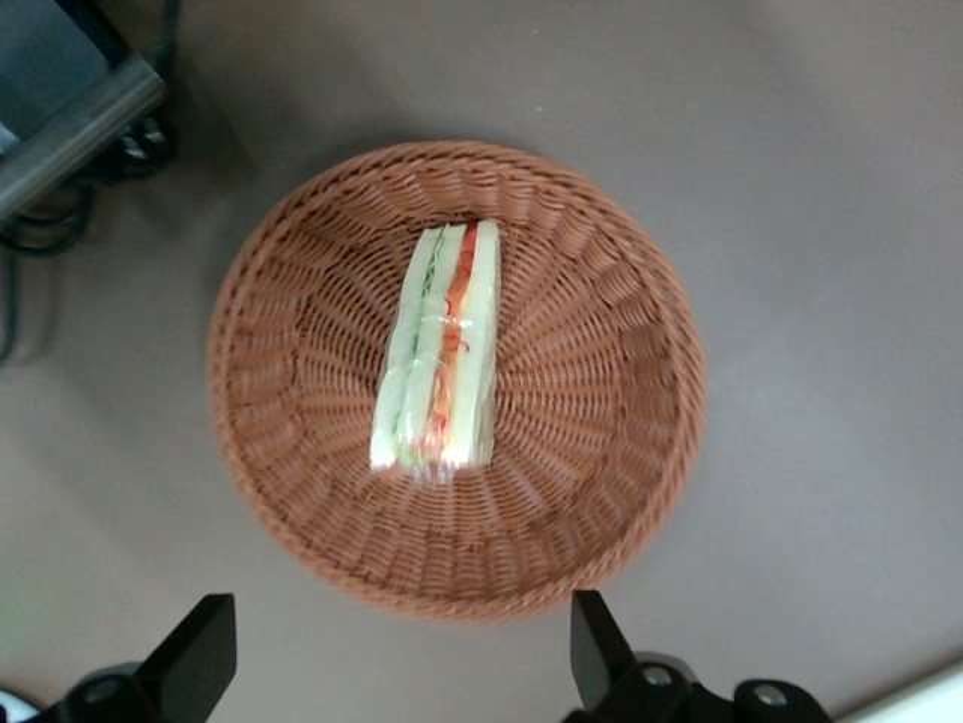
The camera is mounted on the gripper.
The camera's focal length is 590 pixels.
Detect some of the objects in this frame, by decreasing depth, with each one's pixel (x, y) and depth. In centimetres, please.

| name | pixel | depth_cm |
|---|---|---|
| brown wicker basket | [601, 384] | 36.5 |
| wrapped sandwich | [434, 419] | 28.7 |

